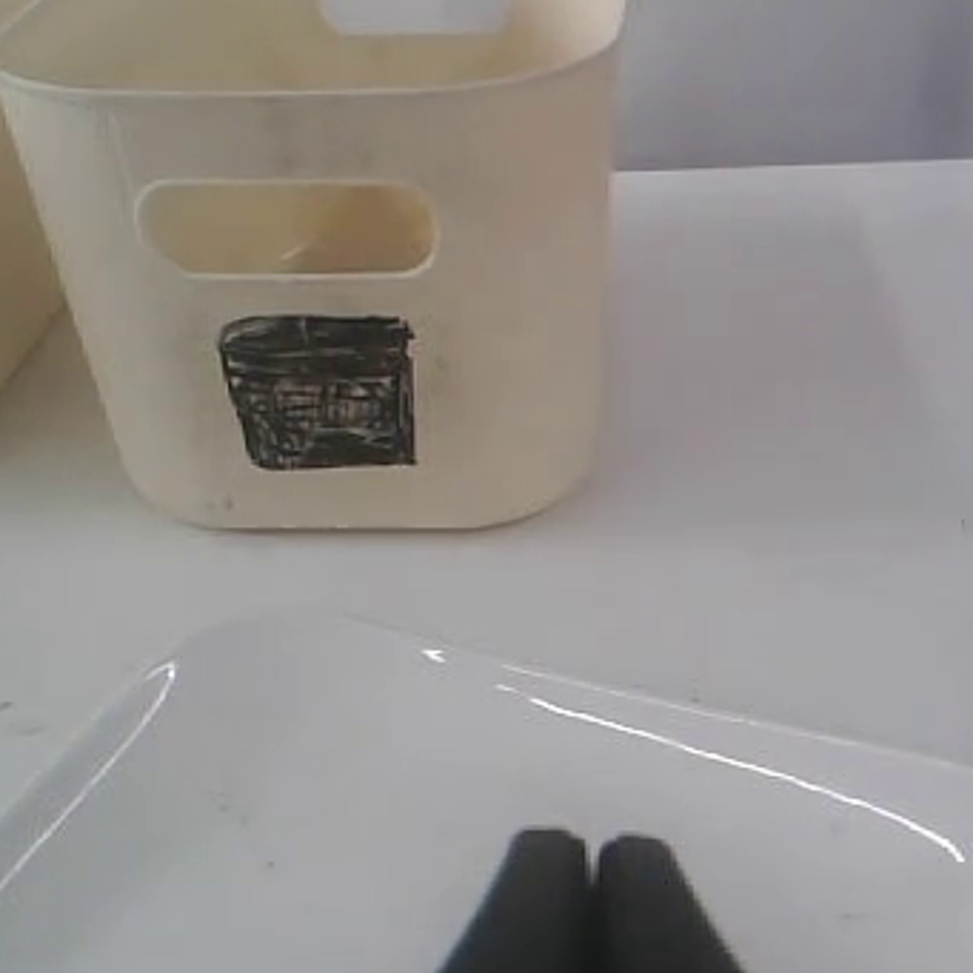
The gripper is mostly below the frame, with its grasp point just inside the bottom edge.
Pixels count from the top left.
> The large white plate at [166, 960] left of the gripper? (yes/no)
yes
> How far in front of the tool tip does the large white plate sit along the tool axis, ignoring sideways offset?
17.0 cm
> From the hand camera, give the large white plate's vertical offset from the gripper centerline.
down by 12.7 cm
